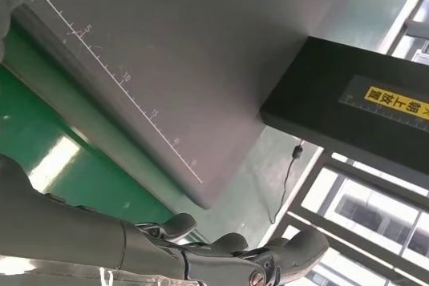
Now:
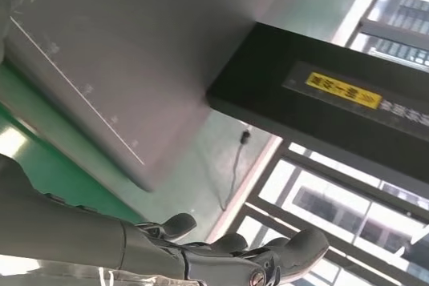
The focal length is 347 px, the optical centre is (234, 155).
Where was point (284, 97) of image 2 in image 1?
[340, 112]
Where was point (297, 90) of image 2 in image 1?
[354, 105]
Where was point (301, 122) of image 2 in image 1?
[358, 138]
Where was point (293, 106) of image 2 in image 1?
[350, 121]
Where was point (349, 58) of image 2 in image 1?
[409, 70]
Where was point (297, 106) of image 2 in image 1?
[355, 122]
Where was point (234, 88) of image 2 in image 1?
[288, 104]
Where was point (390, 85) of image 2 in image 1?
out of view
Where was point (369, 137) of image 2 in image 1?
out of view
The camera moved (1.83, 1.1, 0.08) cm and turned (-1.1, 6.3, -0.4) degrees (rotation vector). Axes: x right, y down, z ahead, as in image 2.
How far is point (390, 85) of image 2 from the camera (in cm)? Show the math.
Same point in image 1: out of view, so can't triangulate
Depth by eye ≈ 34.4 cm
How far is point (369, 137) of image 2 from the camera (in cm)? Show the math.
Same point in image 1: out of view, so can't triangulate
Depth by eye ≈ 32.8 cm
